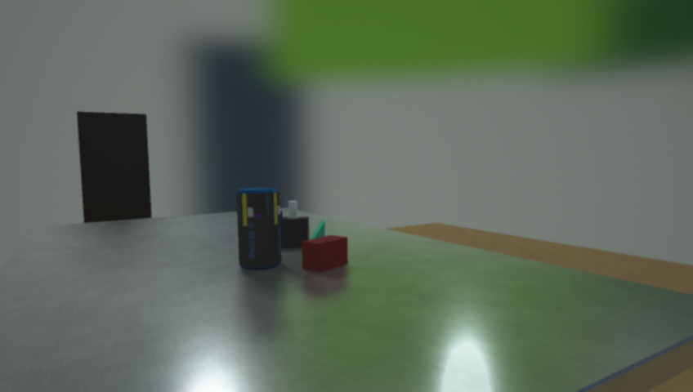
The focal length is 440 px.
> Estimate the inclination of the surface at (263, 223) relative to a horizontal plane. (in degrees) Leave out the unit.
90
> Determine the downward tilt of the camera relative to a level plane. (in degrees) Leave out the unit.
5
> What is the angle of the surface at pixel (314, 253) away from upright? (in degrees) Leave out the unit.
0
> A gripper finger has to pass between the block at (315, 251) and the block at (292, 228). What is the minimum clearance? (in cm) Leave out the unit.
11.8
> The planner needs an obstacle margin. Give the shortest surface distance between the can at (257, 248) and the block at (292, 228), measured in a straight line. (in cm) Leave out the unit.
9.9
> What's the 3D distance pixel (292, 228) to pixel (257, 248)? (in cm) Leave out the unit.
16.9
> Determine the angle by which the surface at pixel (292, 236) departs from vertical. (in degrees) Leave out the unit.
0
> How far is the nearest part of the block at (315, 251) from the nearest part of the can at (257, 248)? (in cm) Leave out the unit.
4.2
